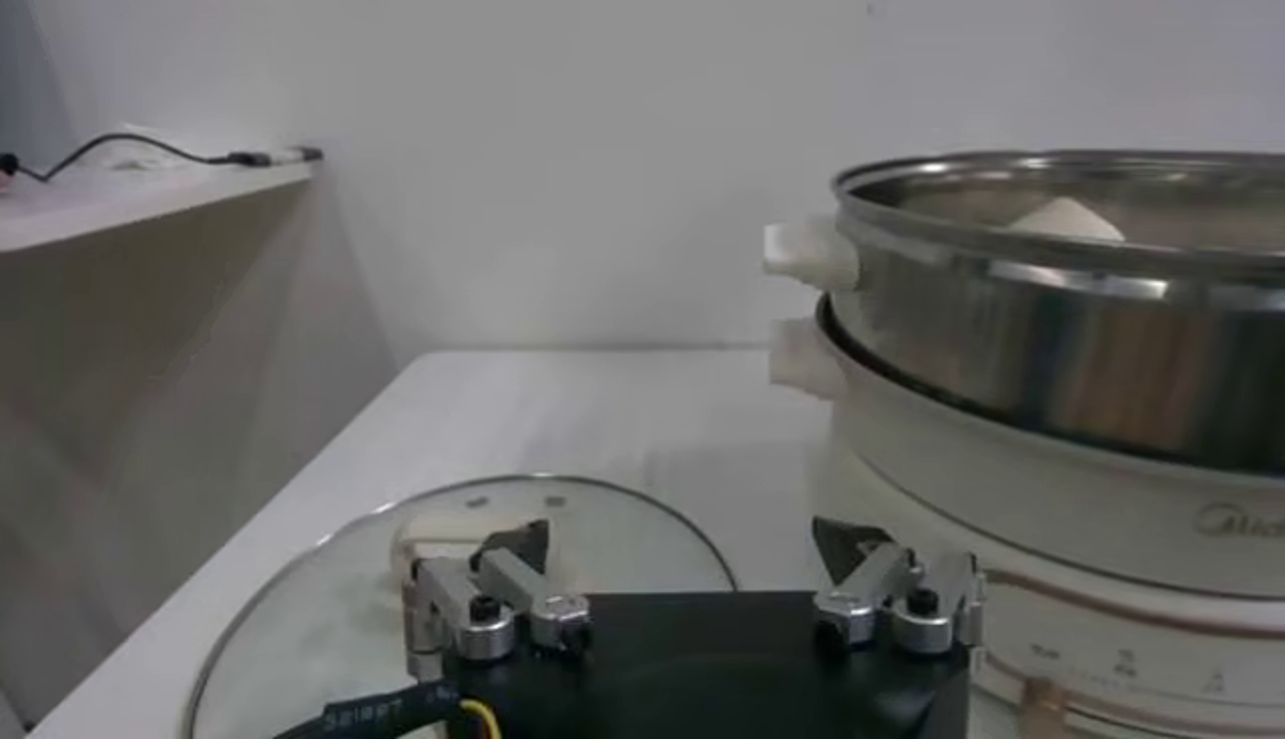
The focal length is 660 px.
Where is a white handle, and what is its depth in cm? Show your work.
Location: (810, 256)
Endpoints: (763, 253), (856, 253)
Apparent size = 856 - 763 = 93 px
True size ≈ 4.5 cm
Depth = focal length * true size / apparent size = 660 * 4.5 / 93 = 31.9 cm
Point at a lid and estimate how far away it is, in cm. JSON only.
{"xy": [310, 649], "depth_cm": 35.5}
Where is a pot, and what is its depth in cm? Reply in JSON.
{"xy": [1105, 342], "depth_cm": 22.0}
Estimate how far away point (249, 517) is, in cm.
87.7
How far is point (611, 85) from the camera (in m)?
0.623
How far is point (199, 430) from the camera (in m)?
0.824
